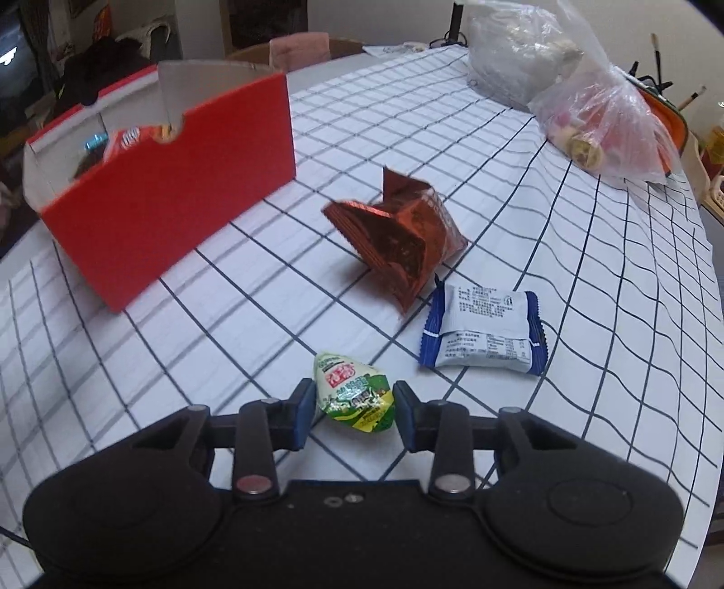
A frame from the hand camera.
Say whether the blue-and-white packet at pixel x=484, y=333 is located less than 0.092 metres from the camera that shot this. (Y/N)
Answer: N.
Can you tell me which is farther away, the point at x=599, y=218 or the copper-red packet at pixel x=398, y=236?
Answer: The point at x=599, y=218.
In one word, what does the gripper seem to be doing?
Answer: Grasping
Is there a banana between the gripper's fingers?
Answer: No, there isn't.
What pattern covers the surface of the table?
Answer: It has a grid of dark lines on a white background.
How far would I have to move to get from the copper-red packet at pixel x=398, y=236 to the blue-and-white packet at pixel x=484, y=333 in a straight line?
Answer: About 0.076 metres.
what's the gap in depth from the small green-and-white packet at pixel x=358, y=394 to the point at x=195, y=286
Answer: About 0.093 metres.
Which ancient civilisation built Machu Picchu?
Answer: The Inca
